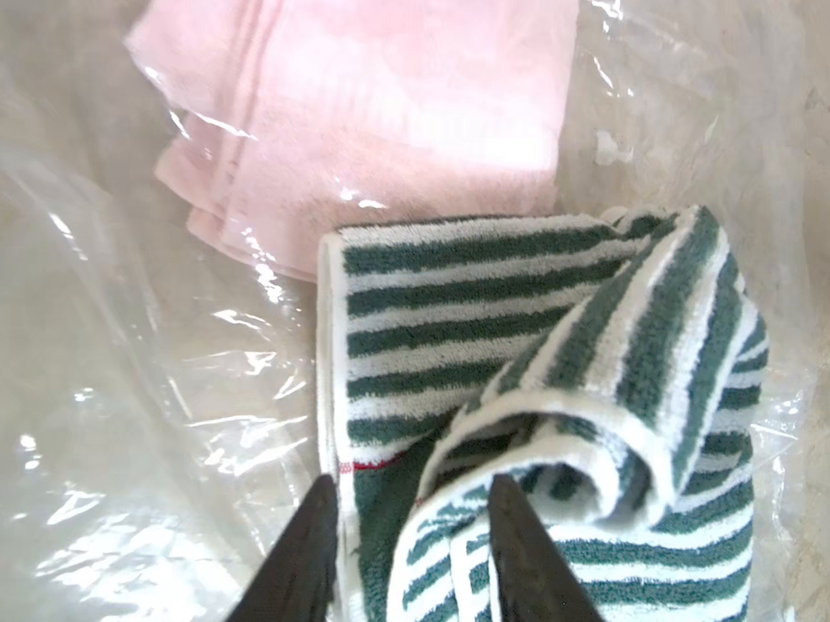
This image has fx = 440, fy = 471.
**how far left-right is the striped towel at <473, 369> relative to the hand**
right 2.2 cm

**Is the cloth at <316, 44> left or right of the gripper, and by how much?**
left 4.4 cm

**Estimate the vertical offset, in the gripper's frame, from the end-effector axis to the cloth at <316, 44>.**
up 7.7 cm

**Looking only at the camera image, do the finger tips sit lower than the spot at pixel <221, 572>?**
no

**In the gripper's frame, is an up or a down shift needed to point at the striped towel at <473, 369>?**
down

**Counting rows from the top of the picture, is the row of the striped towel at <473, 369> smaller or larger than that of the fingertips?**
smaller

